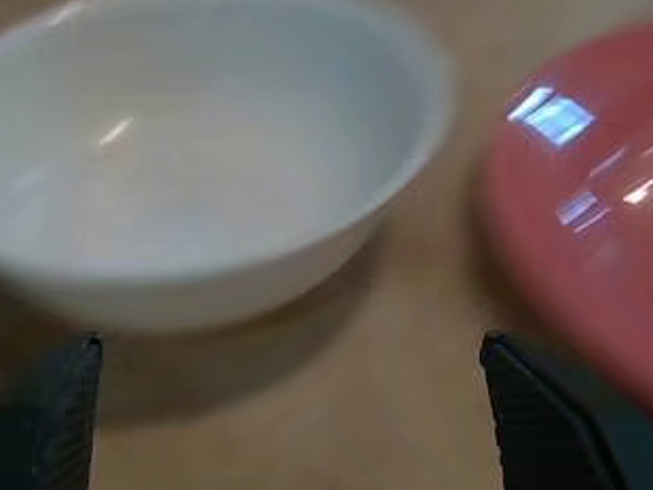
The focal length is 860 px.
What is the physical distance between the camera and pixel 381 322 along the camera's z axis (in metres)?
0.225

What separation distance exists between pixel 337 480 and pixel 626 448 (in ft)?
0.379

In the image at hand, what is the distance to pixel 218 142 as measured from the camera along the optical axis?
0.284m

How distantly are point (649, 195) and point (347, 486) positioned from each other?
0.123m

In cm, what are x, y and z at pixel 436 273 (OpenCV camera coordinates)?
(2.9, 0.8, 23.8)

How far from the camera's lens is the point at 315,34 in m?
0.275

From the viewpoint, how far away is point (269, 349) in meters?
0.219

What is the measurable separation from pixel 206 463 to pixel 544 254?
101 mm

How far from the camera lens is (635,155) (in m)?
0.262

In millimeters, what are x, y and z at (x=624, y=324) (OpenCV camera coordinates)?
(68, 18, 208)

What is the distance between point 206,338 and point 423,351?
5.6 cm

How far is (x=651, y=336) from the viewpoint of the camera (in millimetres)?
205

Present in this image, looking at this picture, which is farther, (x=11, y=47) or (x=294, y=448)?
(x=11, y=47)

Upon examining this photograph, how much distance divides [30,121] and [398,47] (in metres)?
0.117

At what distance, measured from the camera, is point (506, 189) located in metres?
0.244

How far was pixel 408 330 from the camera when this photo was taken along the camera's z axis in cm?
22.2

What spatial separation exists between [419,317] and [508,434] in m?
0.125

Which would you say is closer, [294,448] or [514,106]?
[294,448]

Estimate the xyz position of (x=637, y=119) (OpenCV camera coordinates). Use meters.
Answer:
(0.093, -0.038, 0.273)

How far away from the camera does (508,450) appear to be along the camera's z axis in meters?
0.100
